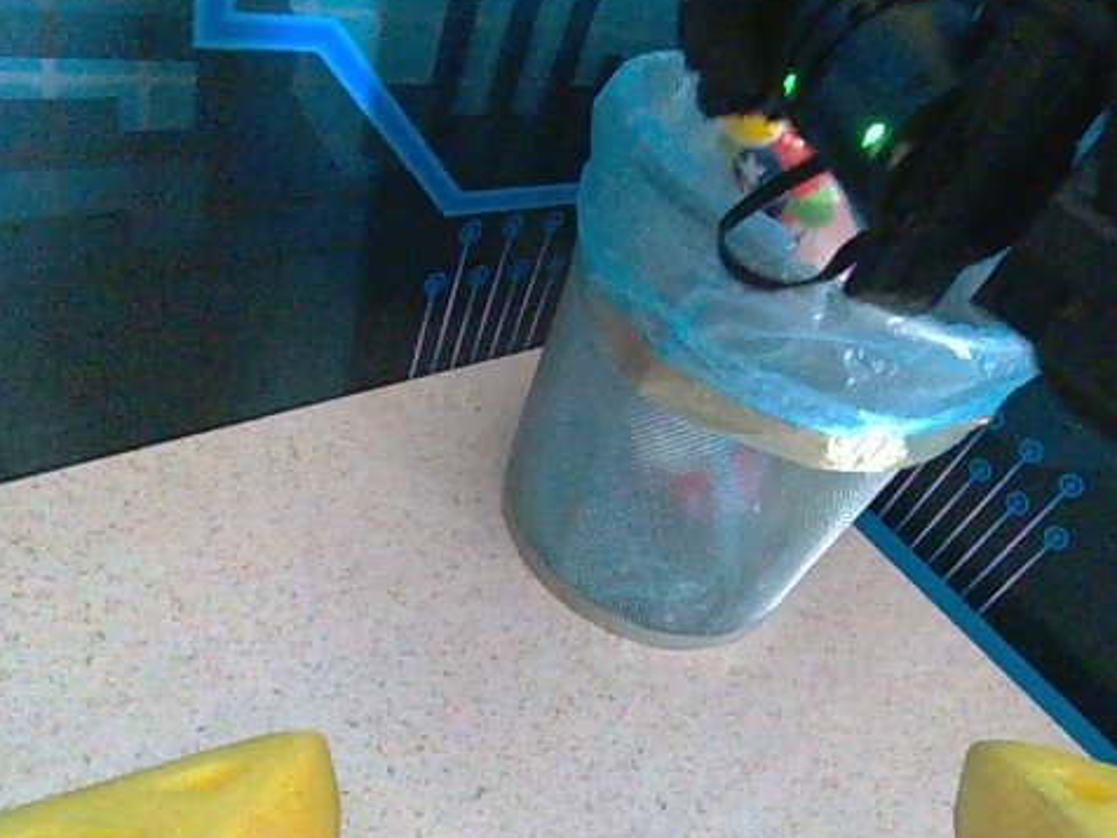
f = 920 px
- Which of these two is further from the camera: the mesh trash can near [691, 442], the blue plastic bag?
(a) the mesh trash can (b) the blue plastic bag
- (a)
